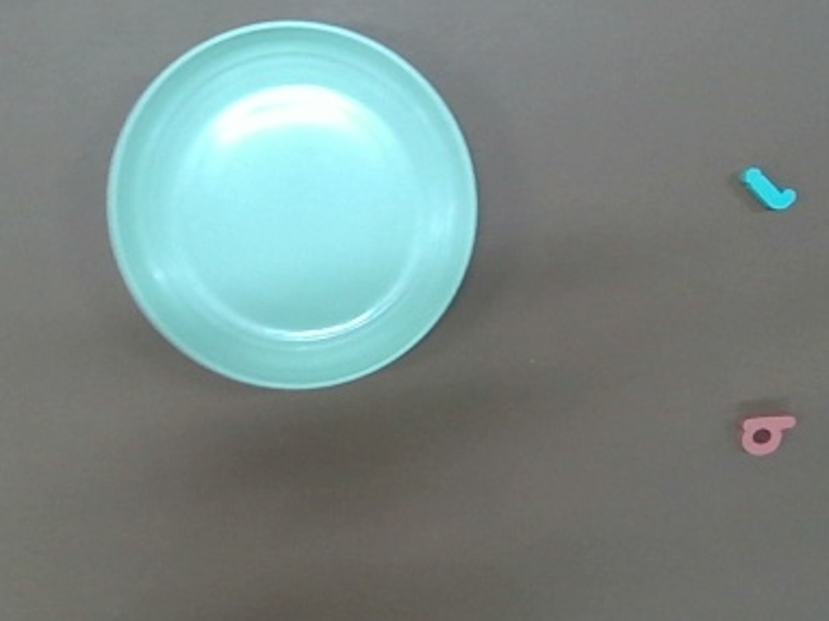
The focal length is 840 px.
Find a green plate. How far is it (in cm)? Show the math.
Pixel: (296, 183)
Edge pixels: (109, 205), (476, 205)
Apparent span = 476 - 109 = 367 px
Actual span ≈ 19.7 cm
Distance from the camera = focal length × actual span / apparent span = 840 × 19.7 / 367 = 45.1 cm
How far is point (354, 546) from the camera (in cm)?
53.0
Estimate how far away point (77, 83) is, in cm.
45.8
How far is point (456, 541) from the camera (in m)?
0.531
